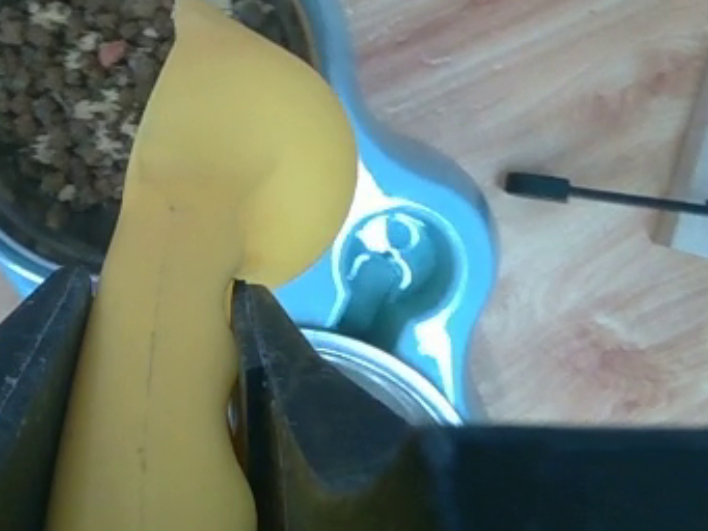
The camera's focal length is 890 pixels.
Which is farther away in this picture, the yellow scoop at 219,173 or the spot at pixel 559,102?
The spot at pixel 559,102
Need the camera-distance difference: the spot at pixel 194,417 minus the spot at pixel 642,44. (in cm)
-23.1 cm
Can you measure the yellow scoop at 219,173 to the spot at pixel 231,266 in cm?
3.0 cm
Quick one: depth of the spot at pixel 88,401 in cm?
10.7 cm
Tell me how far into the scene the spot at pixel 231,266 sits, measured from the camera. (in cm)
14.2 cm
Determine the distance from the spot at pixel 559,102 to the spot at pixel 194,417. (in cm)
26.0 cm
